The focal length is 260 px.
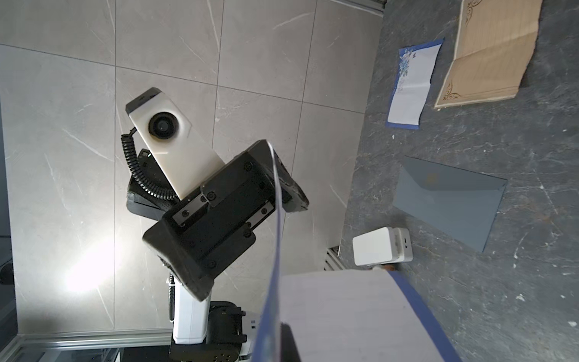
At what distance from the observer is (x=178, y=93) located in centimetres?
68.3

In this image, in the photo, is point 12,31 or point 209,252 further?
point 12,31

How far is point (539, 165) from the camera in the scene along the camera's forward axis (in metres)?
0.35

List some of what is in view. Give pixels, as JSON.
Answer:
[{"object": "sheet", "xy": [356, 336]}]

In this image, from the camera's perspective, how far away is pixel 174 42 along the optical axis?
25.81 inches

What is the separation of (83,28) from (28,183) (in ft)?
1.27

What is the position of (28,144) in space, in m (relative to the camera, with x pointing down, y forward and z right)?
(-0.084, 0.610, -0.647)

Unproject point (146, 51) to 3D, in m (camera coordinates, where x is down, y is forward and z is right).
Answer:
(-0.304, 0.643, -0.363)

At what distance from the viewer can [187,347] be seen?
421mm

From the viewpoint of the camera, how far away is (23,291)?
0.67 metres

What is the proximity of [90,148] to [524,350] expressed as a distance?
93.0 centimetres

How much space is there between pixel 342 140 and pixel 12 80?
859 mm

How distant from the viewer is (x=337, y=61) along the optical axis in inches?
30.67

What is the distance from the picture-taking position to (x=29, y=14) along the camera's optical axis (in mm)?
564

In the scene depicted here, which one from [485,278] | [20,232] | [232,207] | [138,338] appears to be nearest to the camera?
[232,207]

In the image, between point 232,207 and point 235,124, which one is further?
point 235,124

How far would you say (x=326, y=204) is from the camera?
0.86 meters

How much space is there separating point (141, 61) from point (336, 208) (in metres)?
0.69
